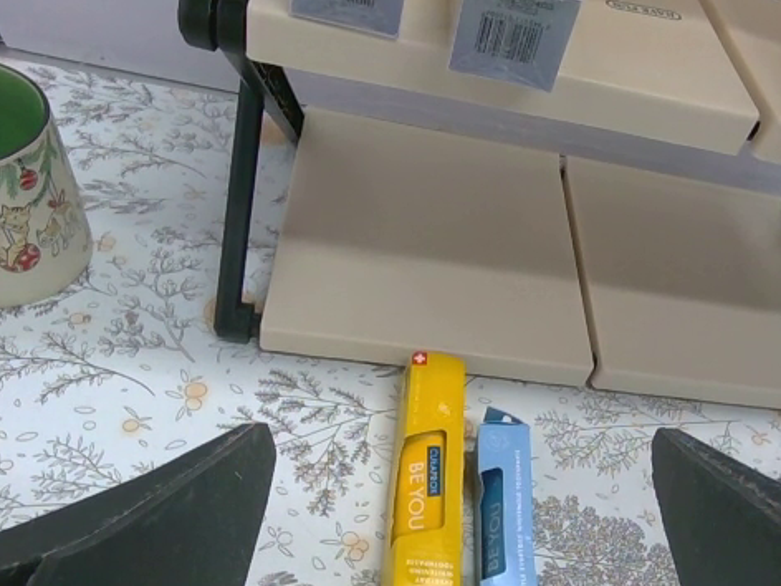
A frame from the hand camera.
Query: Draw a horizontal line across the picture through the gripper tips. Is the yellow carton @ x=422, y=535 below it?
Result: Yes.
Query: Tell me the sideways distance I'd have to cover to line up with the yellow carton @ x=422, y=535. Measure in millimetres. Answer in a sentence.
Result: To be in line with the yellow carton @ x=422, y=535, the fingertips should slide 23 millimetres to the left.
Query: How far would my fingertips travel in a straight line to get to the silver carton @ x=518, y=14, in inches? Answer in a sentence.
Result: Right now, the silver carton @ x=518, y=14 is 6.7 inches from the gripper tips.
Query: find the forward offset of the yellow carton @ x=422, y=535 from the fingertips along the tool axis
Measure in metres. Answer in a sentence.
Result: The remaining forward travel before the fingers are even with the yellow carton @ x=422, y=535 is 0.072 metres.
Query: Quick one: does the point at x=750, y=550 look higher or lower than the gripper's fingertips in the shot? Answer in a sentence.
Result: In the shot, the point at x=750, y=550 appears lower than the gripper's fingertips.
